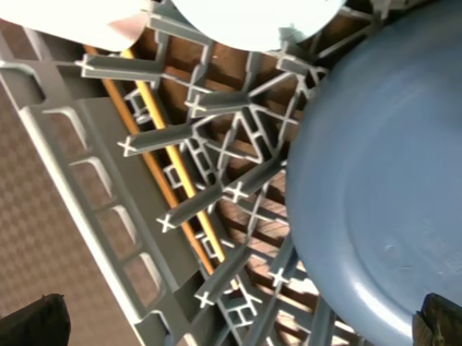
the plate at pixel (459, 186) alignment move from the gripper's centerline: right 9.6 cm; up 1.1 cm
the plate at pixel (459, 186) along-axis offset from fingertips: 6.9 cm
